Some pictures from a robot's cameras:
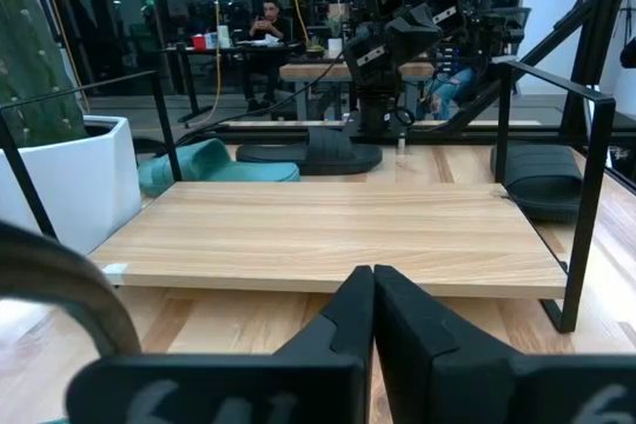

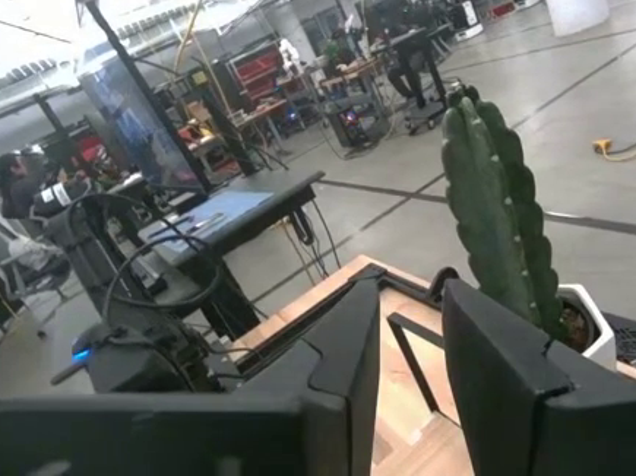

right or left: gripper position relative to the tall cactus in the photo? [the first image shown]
right
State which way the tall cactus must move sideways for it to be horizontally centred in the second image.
left
